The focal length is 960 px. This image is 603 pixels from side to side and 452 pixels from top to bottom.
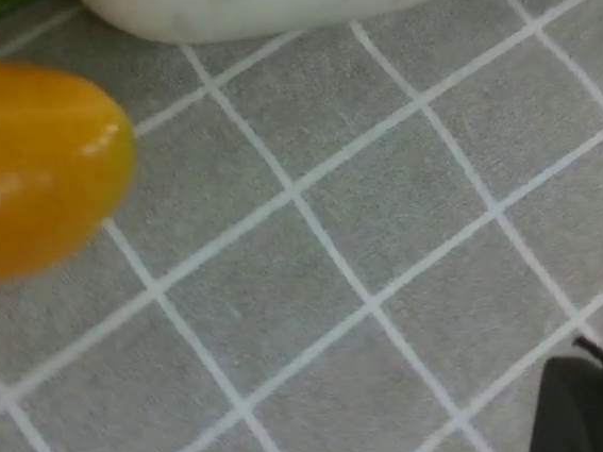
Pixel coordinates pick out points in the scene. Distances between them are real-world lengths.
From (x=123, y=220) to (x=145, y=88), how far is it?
4.1 cm

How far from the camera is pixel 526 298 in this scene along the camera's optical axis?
291 mm

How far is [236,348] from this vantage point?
0.27 metres

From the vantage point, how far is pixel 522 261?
11.56 inches

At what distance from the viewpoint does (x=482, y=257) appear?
291 millimetres

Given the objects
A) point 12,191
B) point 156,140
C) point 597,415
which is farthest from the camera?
point 156,140

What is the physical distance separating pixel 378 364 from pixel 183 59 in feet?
0.35

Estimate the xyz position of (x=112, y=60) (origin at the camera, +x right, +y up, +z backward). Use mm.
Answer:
(-56, 49, -281)

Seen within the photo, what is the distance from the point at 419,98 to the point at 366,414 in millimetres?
97

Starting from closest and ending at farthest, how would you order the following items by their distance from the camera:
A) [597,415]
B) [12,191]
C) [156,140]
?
[597,415]
[12,191]
[156,140]

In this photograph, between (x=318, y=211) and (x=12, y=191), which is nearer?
(x=12, y=191)

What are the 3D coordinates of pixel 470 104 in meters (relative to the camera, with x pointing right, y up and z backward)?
(0.052, 0.038, -0.301)

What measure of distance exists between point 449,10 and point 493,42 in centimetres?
1.7

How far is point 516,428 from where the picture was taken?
28.3cm

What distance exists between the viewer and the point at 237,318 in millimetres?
273

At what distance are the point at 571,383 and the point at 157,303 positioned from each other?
0.570 feet

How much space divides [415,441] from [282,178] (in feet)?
0.28

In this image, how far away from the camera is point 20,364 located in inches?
10.17

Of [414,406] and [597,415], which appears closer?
[597,415]

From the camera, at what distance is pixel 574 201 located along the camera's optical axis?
0.30m

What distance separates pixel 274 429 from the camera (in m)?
0.27

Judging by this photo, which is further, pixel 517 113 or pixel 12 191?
pixel 517 113

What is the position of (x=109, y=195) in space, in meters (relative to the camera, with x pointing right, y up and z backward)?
(-0.046, 0.007, -0.225)
